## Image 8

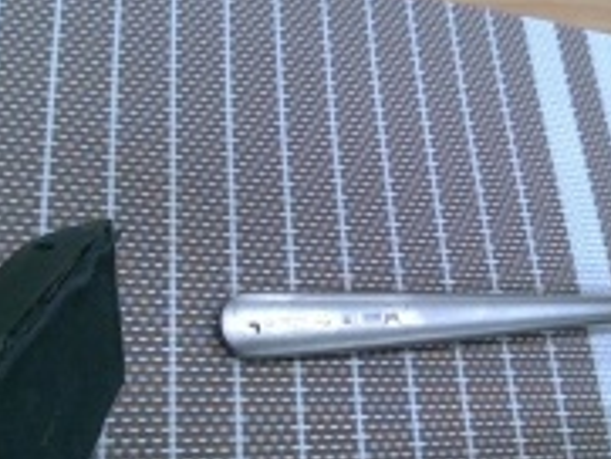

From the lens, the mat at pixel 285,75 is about 17.7 cm away.
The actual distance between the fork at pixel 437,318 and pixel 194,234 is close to 5.6 cm.
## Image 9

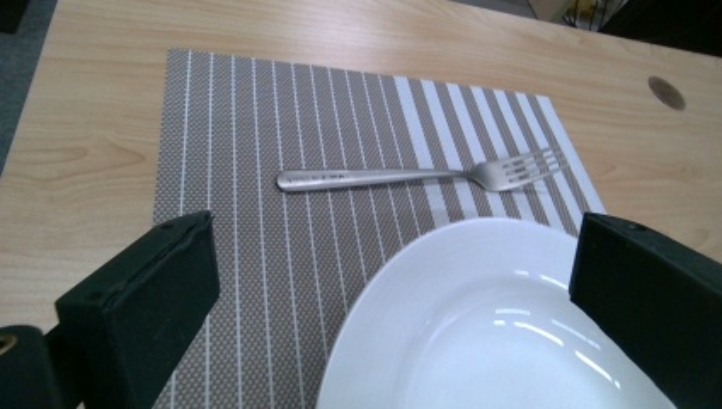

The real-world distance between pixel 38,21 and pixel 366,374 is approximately 136.8 cm.
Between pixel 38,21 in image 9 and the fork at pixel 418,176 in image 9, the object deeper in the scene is pixel 38,21 in image 9.
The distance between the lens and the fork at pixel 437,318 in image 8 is 16.2 cm.
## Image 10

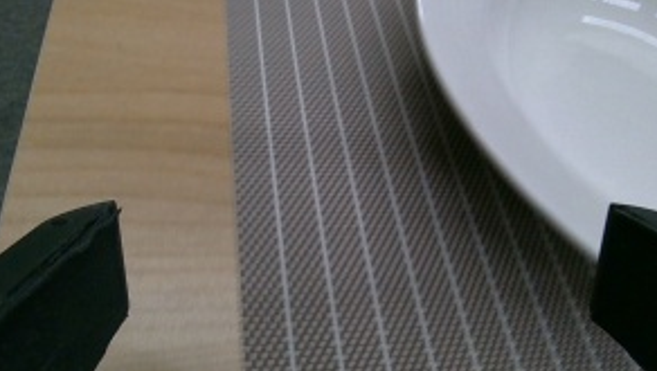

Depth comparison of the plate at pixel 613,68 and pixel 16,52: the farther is pixel 16,52.
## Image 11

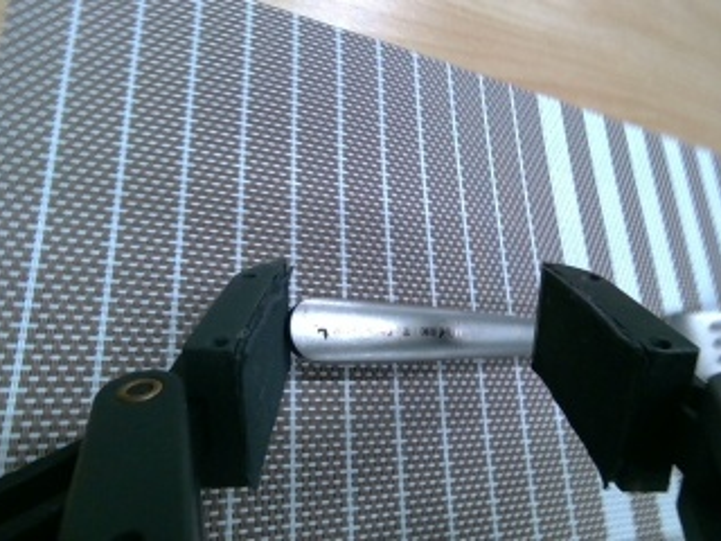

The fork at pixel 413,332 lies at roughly 11.6 cm from the camera.
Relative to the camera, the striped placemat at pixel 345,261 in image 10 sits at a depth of 14.5 cm.
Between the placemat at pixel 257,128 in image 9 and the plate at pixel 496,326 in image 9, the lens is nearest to the plate.
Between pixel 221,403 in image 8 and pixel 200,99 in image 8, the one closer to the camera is pixel 221,403 in image 8.
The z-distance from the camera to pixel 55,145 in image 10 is 14.5 cm.
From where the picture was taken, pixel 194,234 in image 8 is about 15.5 cm away.
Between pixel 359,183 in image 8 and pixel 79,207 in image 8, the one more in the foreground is pixel 79,207 in image 8.
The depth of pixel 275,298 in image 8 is 15.2 cm.
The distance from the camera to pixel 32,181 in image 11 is 9.8 cm.
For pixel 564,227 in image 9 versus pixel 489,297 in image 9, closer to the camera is pixel 489,297 in image 9.
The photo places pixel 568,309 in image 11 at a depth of 8.6 cm.
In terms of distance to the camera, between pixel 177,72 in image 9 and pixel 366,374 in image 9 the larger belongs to pixel 177,72 in image 9.
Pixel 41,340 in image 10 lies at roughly 6.3 cm from the camera.
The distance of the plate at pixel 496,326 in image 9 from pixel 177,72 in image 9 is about 23.1 cm.
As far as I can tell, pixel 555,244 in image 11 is 15.5 cm from the camera.
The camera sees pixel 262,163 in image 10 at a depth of 15.8 cm.
